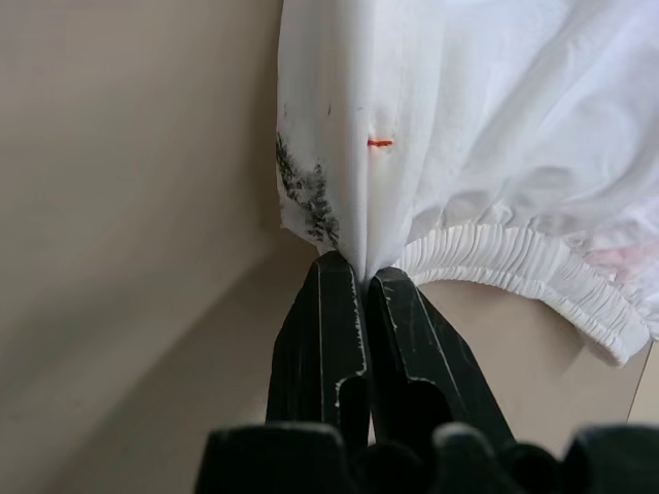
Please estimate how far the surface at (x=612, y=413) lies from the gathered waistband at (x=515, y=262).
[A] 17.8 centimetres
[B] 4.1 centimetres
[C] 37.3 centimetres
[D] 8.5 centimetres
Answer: A
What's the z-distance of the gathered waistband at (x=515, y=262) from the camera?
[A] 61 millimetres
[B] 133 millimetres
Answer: B
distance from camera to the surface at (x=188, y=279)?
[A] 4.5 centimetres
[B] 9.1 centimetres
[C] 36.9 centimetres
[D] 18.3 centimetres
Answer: B
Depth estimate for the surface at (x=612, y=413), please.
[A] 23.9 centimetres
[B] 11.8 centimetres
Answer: A
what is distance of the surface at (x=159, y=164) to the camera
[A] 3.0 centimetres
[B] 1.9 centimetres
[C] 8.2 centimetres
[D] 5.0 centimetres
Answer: C
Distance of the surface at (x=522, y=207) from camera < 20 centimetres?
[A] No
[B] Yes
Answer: B
